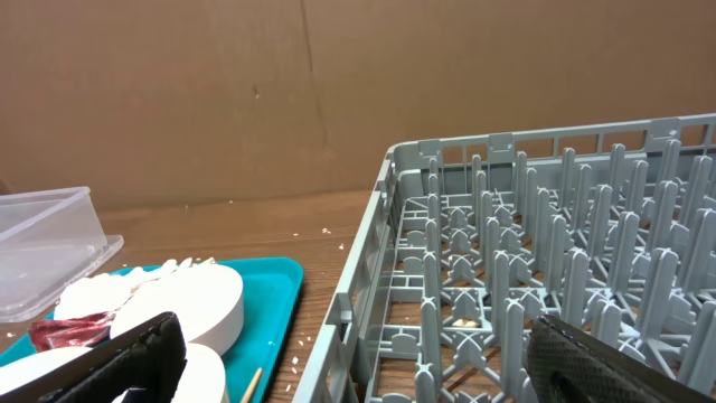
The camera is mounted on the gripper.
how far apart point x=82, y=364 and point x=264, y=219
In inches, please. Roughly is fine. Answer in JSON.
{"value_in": 22}
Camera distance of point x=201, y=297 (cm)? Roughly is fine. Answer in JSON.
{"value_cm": 35}
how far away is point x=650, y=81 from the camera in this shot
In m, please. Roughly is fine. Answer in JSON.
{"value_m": 0.50}
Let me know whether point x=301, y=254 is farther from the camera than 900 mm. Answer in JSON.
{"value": false}
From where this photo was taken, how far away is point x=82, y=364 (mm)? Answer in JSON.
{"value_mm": 66}
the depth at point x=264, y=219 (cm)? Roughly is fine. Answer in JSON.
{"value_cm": 60}
